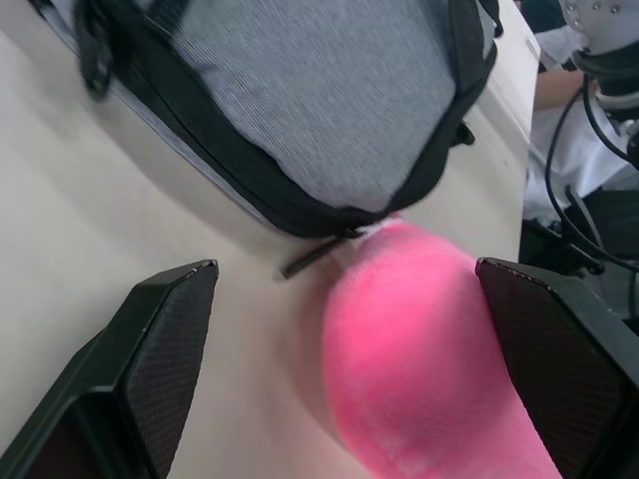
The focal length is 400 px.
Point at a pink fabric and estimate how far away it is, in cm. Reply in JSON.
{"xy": [426, 406], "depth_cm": 8.5}
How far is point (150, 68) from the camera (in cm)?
10.4
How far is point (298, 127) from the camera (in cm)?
11.4
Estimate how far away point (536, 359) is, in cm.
7.4
